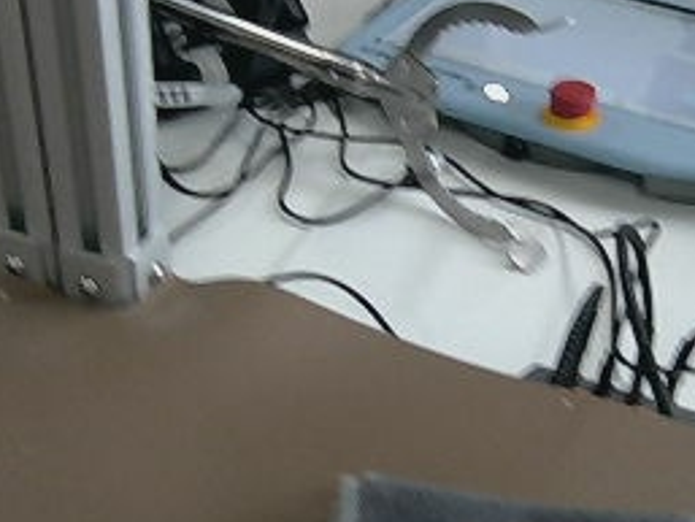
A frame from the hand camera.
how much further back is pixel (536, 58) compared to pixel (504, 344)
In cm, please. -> Approximately 17.6 cm
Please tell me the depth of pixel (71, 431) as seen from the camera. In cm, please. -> Approximately 44.5 cm
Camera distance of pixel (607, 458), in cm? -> Approximately 43.5 cm
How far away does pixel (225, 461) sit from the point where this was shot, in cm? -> Approximately 43.5 cm
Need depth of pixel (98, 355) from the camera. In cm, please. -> Approximately 47.6 cm
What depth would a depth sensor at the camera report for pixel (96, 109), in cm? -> Approximately 44.2 cm
